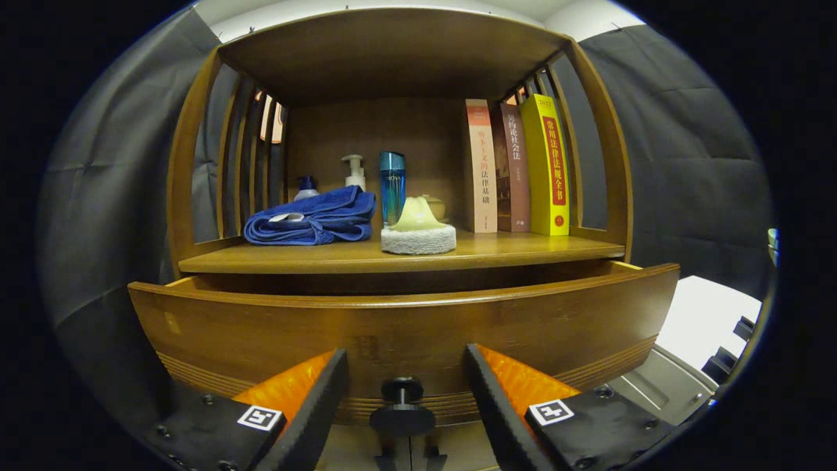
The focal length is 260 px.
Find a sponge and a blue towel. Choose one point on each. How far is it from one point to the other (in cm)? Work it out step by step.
Sponge: pixel (418, 238), depth ≈ 25.6 cm
Blue towel: pixel (312, 217), depth ≈ 34.2 cm
Gap in the image plane ≈ 14.7 cm
Depth gap = 34.2 − 25.6 = 8.6 cm
Straight-line distance = √(gap in the image plane² + depth gap²) = √(14.7² + 8.6²) = 17.0 cm
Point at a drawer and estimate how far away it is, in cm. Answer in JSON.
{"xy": [402, 336], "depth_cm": 14.9}
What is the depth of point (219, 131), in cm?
34.2
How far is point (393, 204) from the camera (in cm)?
57.3
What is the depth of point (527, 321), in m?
0.15
